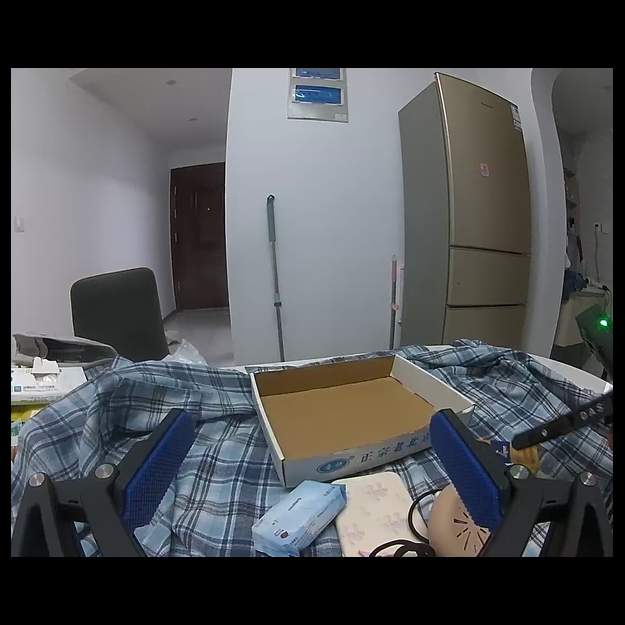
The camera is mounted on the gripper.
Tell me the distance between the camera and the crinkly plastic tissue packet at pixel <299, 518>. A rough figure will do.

Estimated at 17 cm.

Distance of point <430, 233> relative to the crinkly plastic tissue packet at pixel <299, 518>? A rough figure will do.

approx 127 cm

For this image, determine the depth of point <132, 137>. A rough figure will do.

The depth is 215 cm.

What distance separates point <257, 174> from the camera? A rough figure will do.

Around 131 cm.

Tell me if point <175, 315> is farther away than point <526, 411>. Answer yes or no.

yes

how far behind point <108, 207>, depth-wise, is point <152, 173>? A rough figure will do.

by 90 cm

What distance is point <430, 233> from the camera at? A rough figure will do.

119 cm or so.

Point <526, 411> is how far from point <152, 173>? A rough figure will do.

Roughly 396 cm in a straight line.

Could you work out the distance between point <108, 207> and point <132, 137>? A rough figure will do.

Roughly 94 cm.

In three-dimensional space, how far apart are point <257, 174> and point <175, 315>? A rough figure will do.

310 cm or so.

